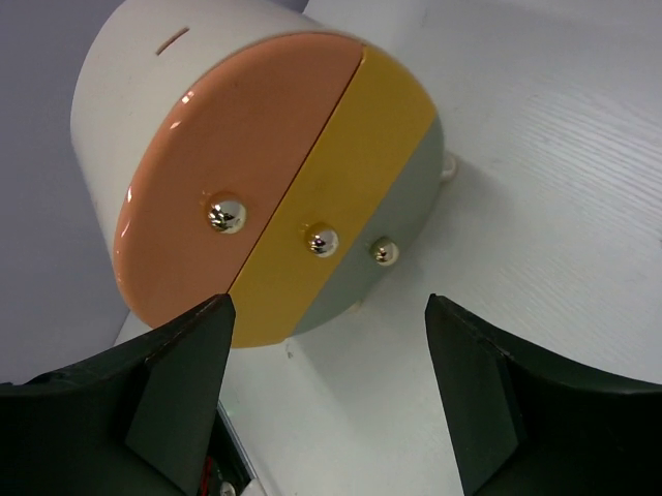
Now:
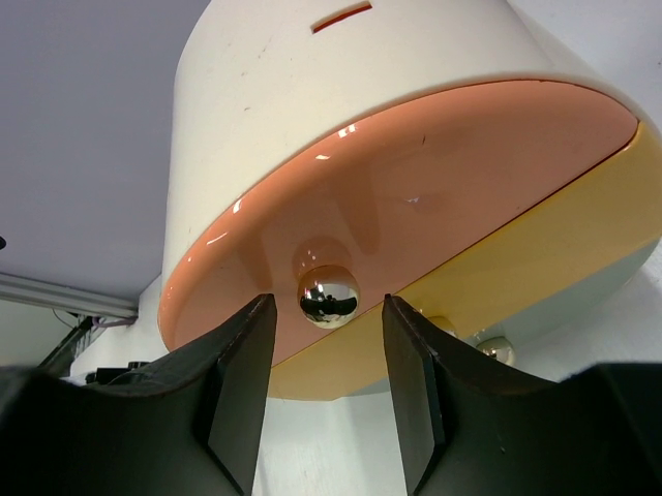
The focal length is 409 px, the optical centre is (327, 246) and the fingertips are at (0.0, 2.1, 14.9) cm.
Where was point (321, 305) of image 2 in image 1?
[223, 218]
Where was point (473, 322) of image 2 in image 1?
[349, 224]
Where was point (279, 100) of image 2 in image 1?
[145, 104]
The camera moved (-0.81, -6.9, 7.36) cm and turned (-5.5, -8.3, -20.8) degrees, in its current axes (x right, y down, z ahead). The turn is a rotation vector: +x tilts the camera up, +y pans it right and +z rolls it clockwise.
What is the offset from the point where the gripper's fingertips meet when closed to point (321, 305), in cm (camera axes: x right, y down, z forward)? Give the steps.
In image 1: (223, 218)
Lens distortion: small
Corrected for the turn = (223, 218) rotated by (5.5, 8.3, 20.8) degrees = (305, 156)
Shift in y = 156 - 305 = -149 px
Pixels from centre = 156 - 246 = -90 px
Depth = (focal length * move down - pixels from centre * move ahead) / shift = (409 * (-6.9) - (-90) * 7.36) / (-149) = (-2822.1 - (-662.4)) / (-149) = -2159.7 / (-149) = 14.5 cm
Right of the camera = (x - centre x) * depth / focal length = (321 - 327) * 14.5 / 409 = -0.2 cm
Down from the camera = (y - centre y) * depth / focal length = (305 - 246) * 14.5 / 409 = 2.1 cm
From the fingertips = (right, down, depth) - fingertips = (-0.2, 2.1, 14.5) - (0.0, 2.1, 14.9) = (-0.2, 0.0, -0.4) cm
Between the fingers? yes
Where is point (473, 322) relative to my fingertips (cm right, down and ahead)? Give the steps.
In image 1: (349, 224)
Lens distortion: small
Corrected for the turn = (349, 224) rotated by (5.5, 8.3, 20.8) degrees = (422, 205)
Shift in y = 205 - 322 = -117 px
Pixels from centre = 205 - 246 = -41 px
Depth = (focal length * move down - pixels from centre * move ahead) / shift = (409 * (-6.9) - (-41) * 7.36) / (-117) = (-2822.1 - (-301.76)) / (-117) = -2520.34 / (-117) = 21.5 cm
Right of the camera = (x - centre x) * depth / focal length = (473 - 327) * 21.5 / 409 = 7.7 cm
Down from the camera = (y - centre y) * depth / focal length = (322 - 246) * 21.5 / 409 = 4.0 cm
From the fingertips = (right, down, depth) - fingertips = (7.7, 4.0, 21.5) - (0.0, 2.1, 14.9) = (7.7, 1.9, 6.6) cm
Between the fingers? no
